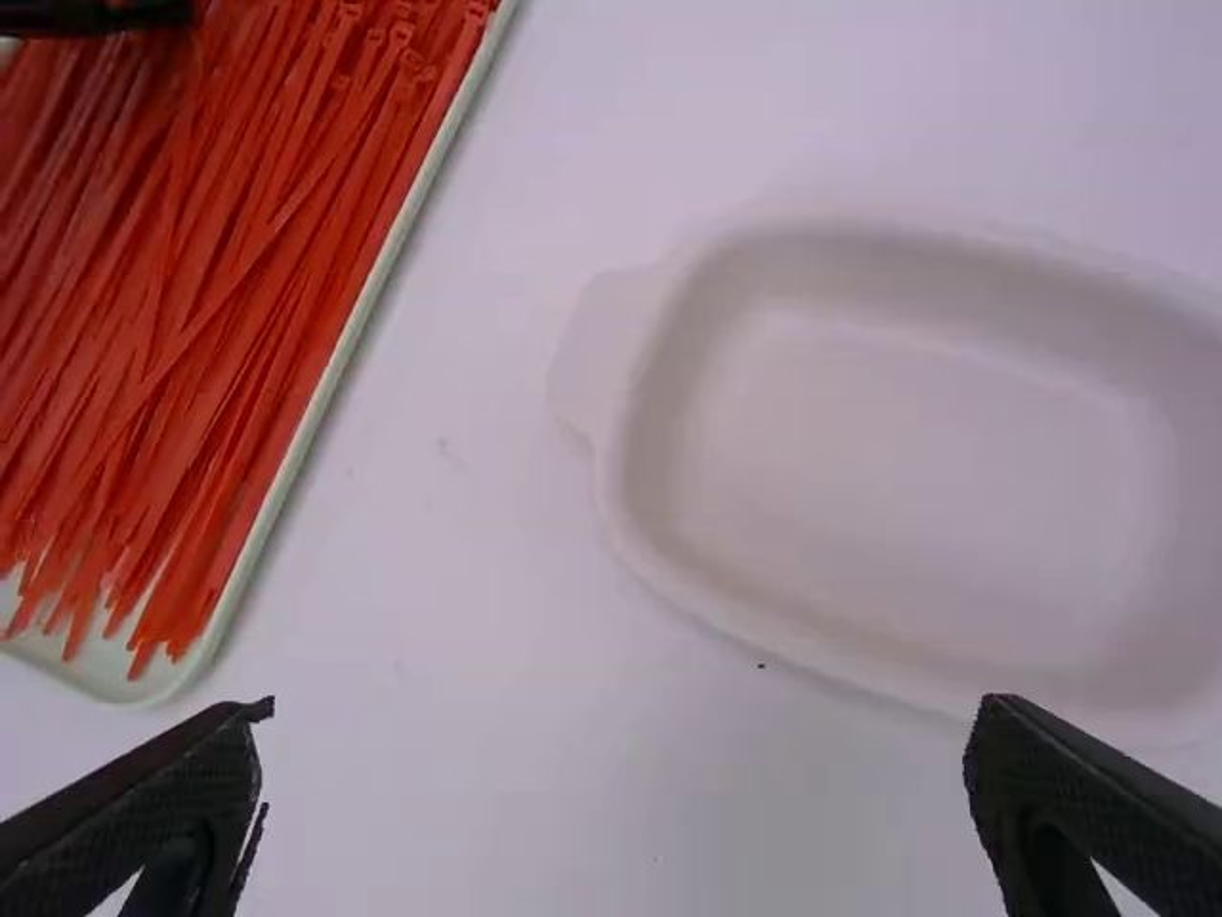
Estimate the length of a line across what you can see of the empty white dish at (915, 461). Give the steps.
Physical span ≈ 14.6 cm
Edge pixels: (885, 228), (885, 692)
Span in pixels = 692 - 228 = 464 px
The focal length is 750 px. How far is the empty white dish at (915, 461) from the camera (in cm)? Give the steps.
Depth = focal length · physical span / span in pixels = 750 · 14.6 / 464 = 23.6 cm
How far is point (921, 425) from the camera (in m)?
0.259
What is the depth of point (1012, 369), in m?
0.258
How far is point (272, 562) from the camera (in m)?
0.291
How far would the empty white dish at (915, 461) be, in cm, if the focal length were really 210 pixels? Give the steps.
Depth = focal length · physical span / span in pixels = 210 · 14.6 / 464 = 6.6 cm
